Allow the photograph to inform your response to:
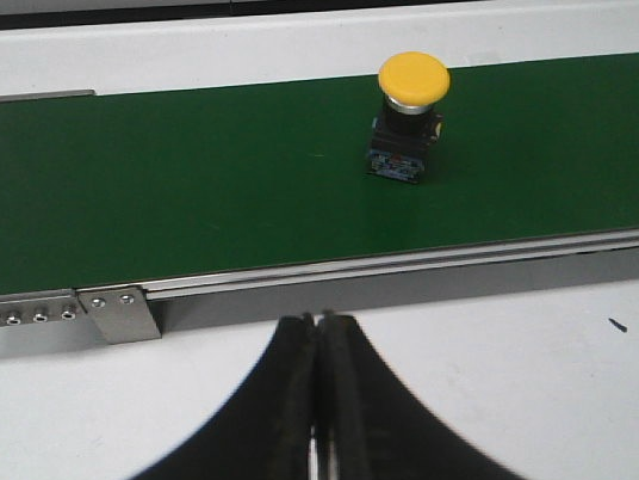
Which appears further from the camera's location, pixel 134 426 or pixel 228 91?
pixel 228 91

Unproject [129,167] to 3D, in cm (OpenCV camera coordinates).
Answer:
(-11.9, -4.5, 36.5)

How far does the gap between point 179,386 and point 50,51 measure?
1.109ft

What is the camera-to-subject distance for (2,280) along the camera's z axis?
321 millimetres

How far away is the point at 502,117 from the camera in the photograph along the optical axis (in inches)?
15.50

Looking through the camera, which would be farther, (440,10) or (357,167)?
(440,10)

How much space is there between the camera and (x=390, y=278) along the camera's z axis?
16.11 inches

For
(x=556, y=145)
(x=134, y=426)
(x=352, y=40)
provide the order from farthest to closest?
(x=352, y=40) > (x=556, y=145) > (x=134, y=426)

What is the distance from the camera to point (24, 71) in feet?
1.658

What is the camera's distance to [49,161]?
0.366 m

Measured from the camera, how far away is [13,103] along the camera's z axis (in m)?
0.390

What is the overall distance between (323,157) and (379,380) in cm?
29.5

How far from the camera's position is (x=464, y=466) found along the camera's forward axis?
66 millimetres

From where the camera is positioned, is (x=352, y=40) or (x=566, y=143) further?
(x=352, y=40)

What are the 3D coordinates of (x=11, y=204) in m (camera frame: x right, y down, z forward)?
(-0.183, -0.021, 0.348)

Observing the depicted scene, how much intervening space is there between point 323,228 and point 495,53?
30.0 cm

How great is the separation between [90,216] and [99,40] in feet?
0.850

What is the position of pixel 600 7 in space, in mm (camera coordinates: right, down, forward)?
(276, -228, 575)

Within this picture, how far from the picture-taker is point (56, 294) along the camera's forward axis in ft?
1.038

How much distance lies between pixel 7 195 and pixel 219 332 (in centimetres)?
15.3

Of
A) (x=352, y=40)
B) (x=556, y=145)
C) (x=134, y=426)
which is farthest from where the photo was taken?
(x=352, y=40)

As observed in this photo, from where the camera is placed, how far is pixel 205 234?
340 millimetres

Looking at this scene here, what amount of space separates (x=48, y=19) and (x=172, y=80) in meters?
0.144
